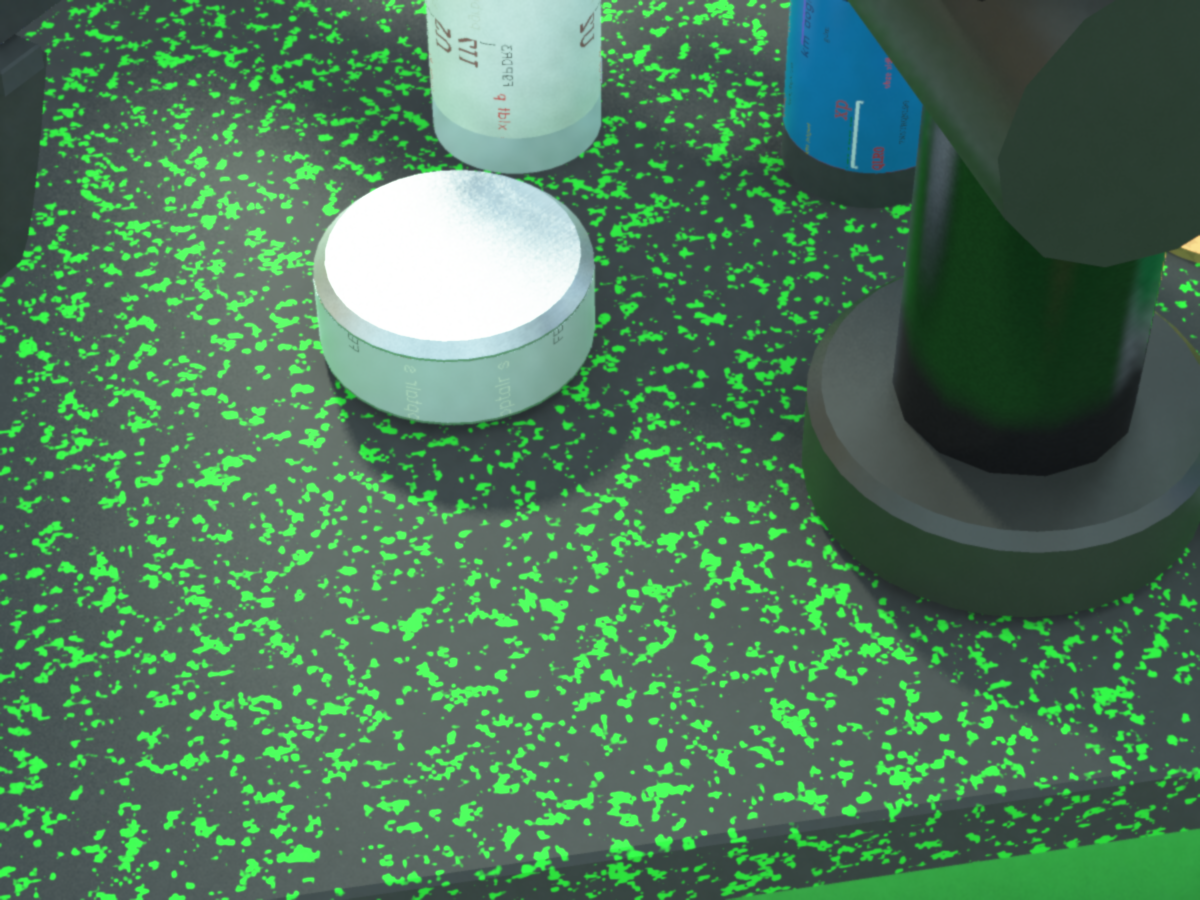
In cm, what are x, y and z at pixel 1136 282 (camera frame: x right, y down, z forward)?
(14.0, -4.4, 67.4)

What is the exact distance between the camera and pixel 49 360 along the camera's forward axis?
2.621 ft

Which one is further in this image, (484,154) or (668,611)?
(484,154)

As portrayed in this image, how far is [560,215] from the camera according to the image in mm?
792

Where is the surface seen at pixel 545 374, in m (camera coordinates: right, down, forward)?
(-0.016, -0.023, 0.773)

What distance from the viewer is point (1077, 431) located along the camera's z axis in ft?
2.317

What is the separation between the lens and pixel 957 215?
66.4 centimetres

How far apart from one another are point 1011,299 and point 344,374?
21.4cm

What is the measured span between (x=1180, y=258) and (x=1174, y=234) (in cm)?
19.5

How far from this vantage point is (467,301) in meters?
0.765

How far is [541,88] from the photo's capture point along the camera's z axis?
2.745 ft

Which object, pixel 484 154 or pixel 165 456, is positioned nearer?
pixel 165 456

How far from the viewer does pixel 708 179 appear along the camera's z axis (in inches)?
33.77

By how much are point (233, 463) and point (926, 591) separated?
8.19 inches

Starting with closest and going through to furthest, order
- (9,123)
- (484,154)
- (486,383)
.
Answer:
(9,123) → (486,383) → (484,154)

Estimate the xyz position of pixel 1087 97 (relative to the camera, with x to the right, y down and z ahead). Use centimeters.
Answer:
(11.2, -8.1, 59.6)

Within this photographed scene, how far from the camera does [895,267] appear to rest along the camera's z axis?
2.714ft

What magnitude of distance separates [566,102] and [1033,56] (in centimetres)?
28.2

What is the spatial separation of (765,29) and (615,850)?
35.5cm

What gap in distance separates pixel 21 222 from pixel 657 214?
34.7cm

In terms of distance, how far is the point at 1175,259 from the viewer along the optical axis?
83.0 centimetres

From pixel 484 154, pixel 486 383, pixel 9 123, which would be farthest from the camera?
pixel 484 154

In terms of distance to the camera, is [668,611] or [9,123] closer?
[9,123]
